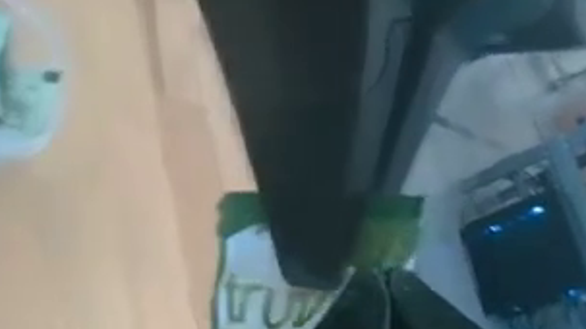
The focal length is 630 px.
Tell me the distance from the camera to the point at (x=196, y=256).
Options: 0.59 m | 0.27 m | 0.88 m | 0.40 m
Answer: 0.40 m
In terms of depth, which comes first from the camera: the point at (x=577, y=140) or the point at (x=200, y=213)?
Options: the point at (x=200, y=213) | the point at (x=577, y=140)
Answer: the point at (x=200, y=213)
How far into the scene is the point at (x=455, y=153), counting from the camera?
Options: 3.74 m | 10.27 m | 6.19 m | 17.02 m
Answer: 3.74 m
Which lies at the greater depth: the point at (x=320, y=144) or the point at (x=585, y=95)?
Options: the point at (x=320, y=144) | the point at (x=585, y=95)
Answer: the point at (x=585, y=95)
The point at (x=550, y=107) is how far from the camera?
Options: 7.31 m | 10.25 m | 5.22 m | 3.72 m
Answer: 3.72 m
